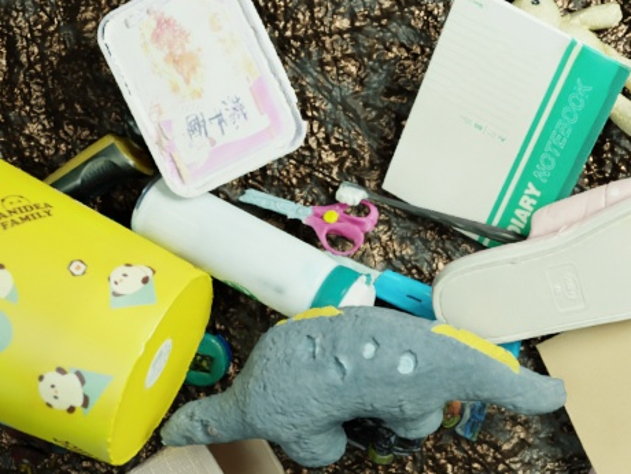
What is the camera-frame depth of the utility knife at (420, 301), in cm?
111.3
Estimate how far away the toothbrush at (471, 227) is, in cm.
107.9
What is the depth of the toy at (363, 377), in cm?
105.0
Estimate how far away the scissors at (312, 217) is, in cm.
111.7
